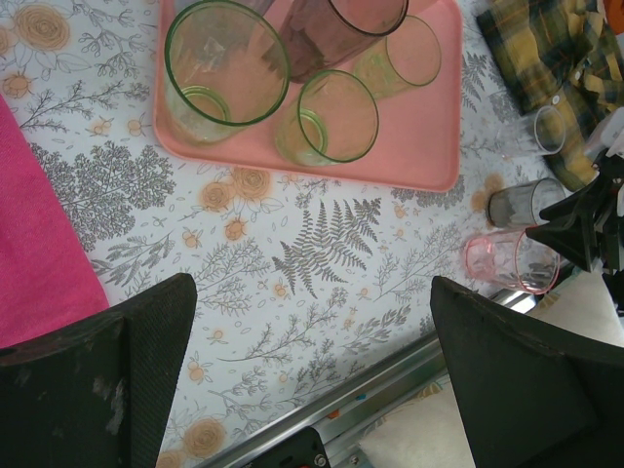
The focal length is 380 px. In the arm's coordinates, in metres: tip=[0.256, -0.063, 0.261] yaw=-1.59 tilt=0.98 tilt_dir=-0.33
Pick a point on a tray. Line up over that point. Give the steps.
Tray: at (414, 155)
Spot straight below the gripper: (208, 262)
Offset right in the image ≈ 0.258 m
Offset up in the image ≈ 0.134 m
Image right, in the arm's axes = (cos(yaw), sin(yaw)) = (cos(-1.59), sin(-1.59)) = (-0.019, -1.000)
Image up, in the arm's axes = (-sin(yaw), cos(yaw)) = (1.000, -0.019)
Move = offset right × image right + offset up × image up = 0.258 × (-0.019, -1.000) + 0.134 × (1.000, -0.019) = (0.129, -0.261) m
Goal = tip + move = (0.256, -0.063) + (0.129, -0.261) = (0.385, -0.324) m
Length of the move = √(0.129² + (-0.261)²) = 0.291 m
Lined up to begin with (within 0.02 m)? 0.291 ≥ 0.02, so no
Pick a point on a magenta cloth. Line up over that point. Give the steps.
Magenta cloth: at (51, 288)
Spot straight below the gripper: (208, 262)
Offset right in the image ≈ -0.129 m
Offset up in the image ≈ -0.019 m
Image right, in the arm's axes = (cos(yaw), sin(yaw)) = (cos(-1.59), sin(-1.59)) = (-0.019, -1.000)
Image up, in the arm's axes = (-sin(yaw), cos(yaw)) = (1.000, -0.019)
Move = offset right × image right + offset up × image up = -0.129 × (-0.019, -1.000) + (-0.019) × (1.000, -0.019) = (-0.017, 0.129) m
Goal = tip + move = (0.256, -0.063) + (-0.017, 0.129) = (0.239, 0.066) m
Length of the move = √((-0.017)² + 0.129²) = 0.130 m
Lined up to begin with (within 0.02 m)? 0.130 ≥ 0.02, so no
